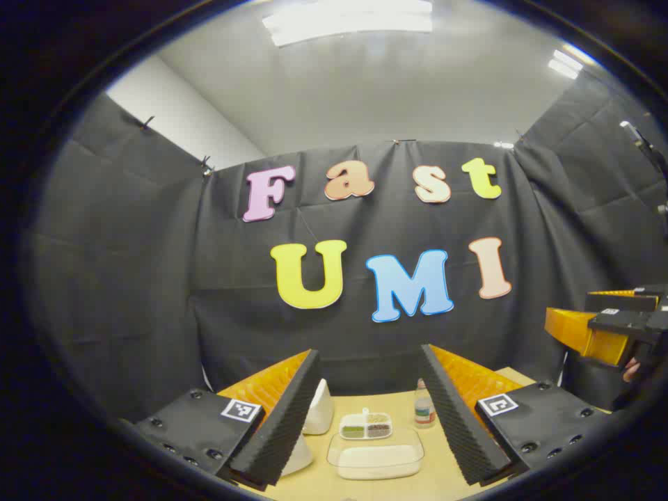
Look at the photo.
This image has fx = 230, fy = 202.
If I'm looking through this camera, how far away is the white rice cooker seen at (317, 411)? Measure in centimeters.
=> 54.4
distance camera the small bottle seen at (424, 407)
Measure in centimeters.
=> 45.2
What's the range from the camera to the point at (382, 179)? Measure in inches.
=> 43.5
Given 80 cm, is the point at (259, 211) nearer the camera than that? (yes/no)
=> No.
